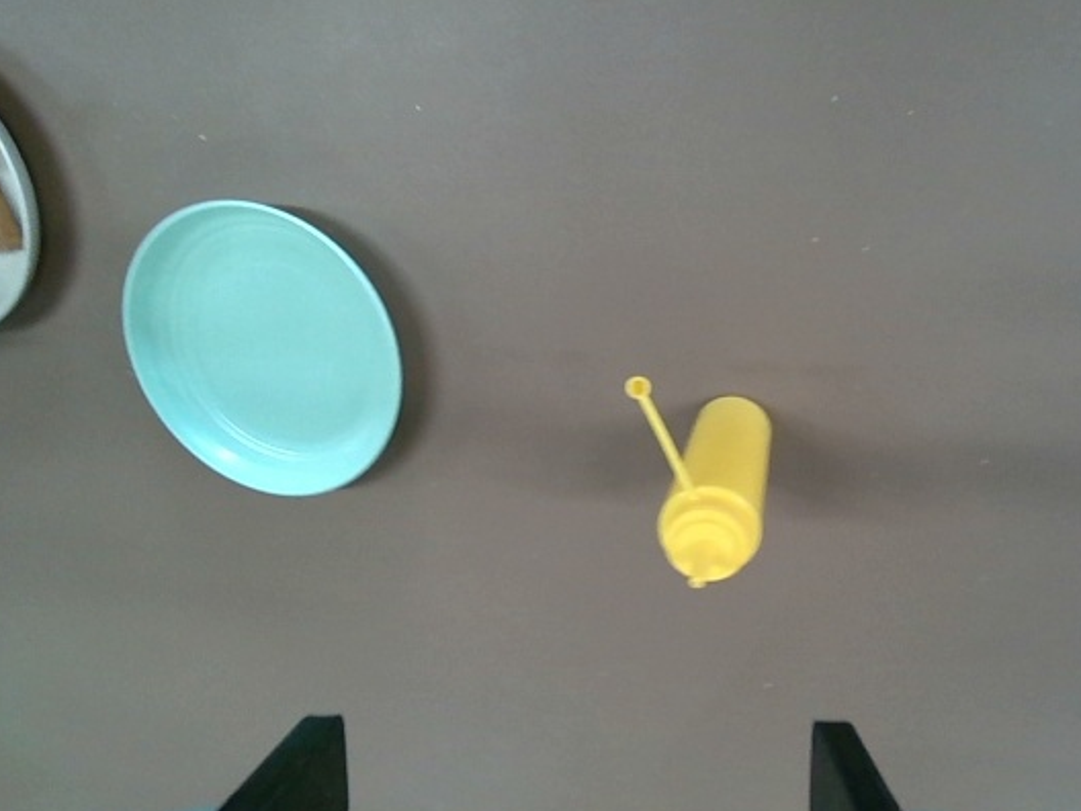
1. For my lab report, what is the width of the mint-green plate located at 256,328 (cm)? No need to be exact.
20
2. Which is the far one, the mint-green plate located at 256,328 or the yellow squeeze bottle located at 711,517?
mint-green plate
